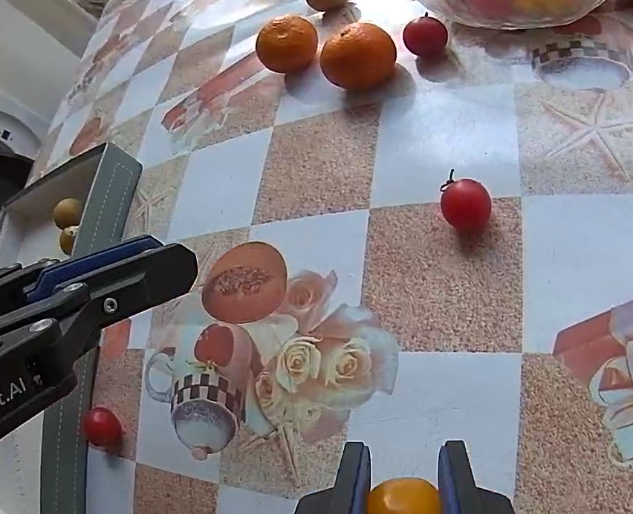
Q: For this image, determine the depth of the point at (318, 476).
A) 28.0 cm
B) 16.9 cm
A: B
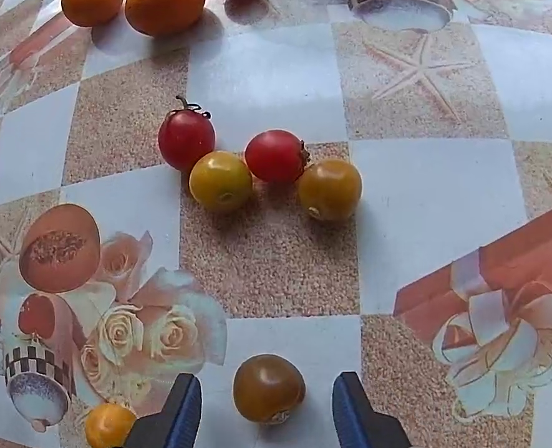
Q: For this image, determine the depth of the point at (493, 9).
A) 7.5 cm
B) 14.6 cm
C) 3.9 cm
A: B
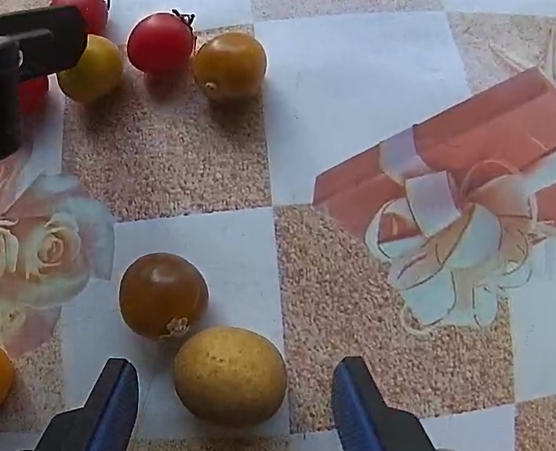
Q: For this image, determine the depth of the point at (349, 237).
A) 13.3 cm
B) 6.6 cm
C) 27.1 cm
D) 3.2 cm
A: A
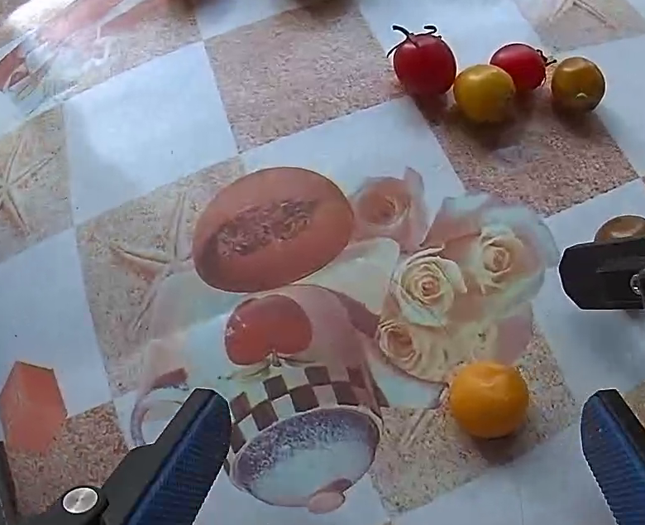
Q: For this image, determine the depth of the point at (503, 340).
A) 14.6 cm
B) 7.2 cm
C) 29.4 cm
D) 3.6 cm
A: A
